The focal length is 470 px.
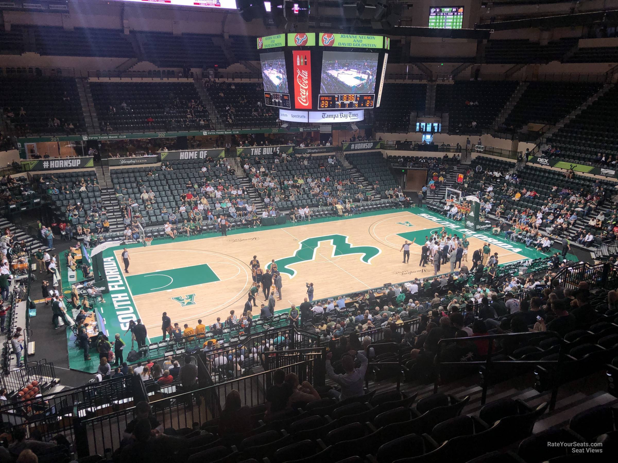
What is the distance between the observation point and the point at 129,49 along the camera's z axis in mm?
37031

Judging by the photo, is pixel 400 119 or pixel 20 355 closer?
pixel 20 355

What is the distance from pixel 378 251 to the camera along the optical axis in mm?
25203

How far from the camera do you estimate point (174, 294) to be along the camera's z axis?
19.9 metres

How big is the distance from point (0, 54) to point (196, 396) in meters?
33.7

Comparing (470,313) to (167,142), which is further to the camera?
(167,142)

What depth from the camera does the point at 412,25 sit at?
40.4m

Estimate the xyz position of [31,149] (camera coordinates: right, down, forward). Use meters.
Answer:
(-17.31, -5.10, 29.39)

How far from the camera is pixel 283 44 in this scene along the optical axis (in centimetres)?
2133

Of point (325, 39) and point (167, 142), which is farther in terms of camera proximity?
point (167, 142)

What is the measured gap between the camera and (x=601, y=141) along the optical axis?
29.8 meters

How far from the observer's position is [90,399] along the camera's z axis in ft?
30.8

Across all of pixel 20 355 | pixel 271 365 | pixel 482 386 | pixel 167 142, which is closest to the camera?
pixel 482 386

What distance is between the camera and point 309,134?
4166 cm

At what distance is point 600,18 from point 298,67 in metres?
18.6

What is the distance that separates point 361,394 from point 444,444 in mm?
2839

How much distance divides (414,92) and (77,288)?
33264 mm

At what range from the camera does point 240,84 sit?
3975 centimetres

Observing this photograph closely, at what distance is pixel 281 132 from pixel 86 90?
14629 millimetres

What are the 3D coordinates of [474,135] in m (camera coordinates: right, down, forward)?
(13.58, -7.87, 38.78)

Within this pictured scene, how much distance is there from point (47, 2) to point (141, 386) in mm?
30943

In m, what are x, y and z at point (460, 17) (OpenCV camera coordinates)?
(12.15, -17.17, 37.81)

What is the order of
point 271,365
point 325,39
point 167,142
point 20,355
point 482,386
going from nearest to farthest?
point 482,386
point 271,365
point 20,355
point 325,39
point 167,142
